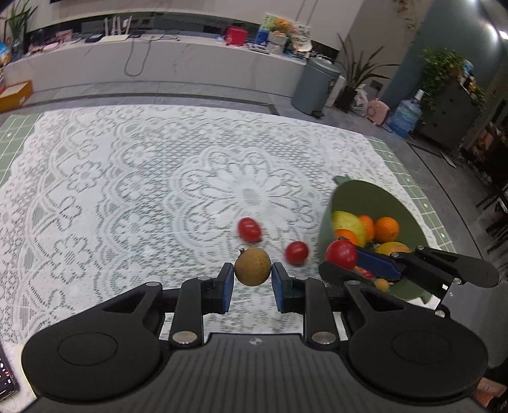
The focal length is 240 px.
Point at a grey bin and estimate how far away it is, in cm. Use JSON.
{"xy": [320, 75], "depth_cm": 137.3}
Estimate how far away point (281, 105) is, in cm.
158.3
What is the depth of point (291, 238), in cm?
34.1
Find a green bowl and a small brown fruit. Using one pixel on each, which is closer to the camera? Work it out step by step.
Green bowl: pixel (355, 197), depth ≈ 34.8 cm
Small brown fruit: pixel (253, 266), depth ≈ 14.5 cm
Compare the depths: 14.5 < 34.8
Answer: small brown fruit
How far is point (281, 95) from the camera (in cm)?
169.3
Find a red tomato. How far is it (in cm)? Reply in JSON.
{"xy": [341, 253], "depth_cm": 18.8}
